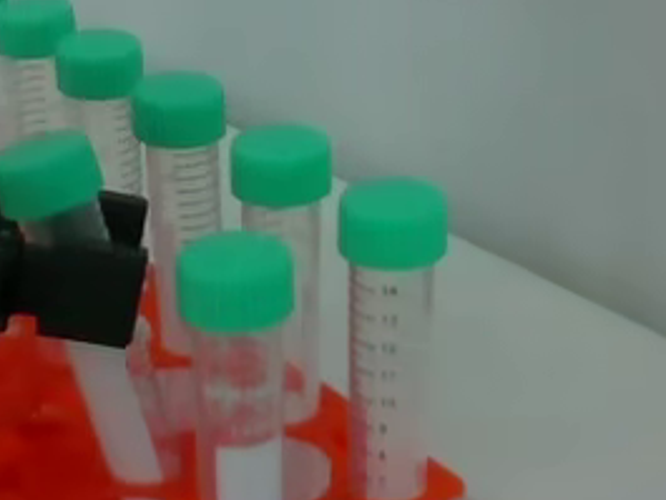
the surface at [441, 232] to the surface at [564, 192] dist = 22cm
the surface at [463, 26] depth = 51cm
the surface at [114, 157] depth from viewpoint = 37cm
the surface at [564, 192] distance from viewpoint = 50cm
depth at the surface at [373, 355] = 30cm
